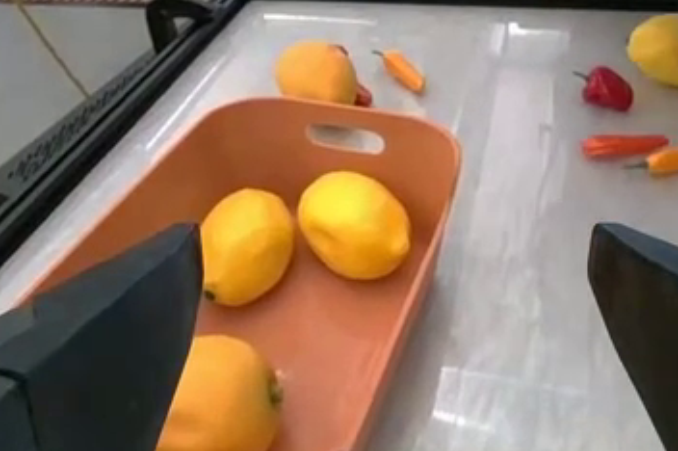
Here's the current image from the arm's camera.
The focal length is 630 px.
[request] Which side of the red pepper at (607, 91) needs a block so the orange pepper at (403, 70) can't slide sideways into it, right or left, from the camera's view?
[reply] left
[request] To help someone find the red pepper at (607, 91), should I tell them to look right of the orange pepper at (403, 70) in the image?
[reply] yes
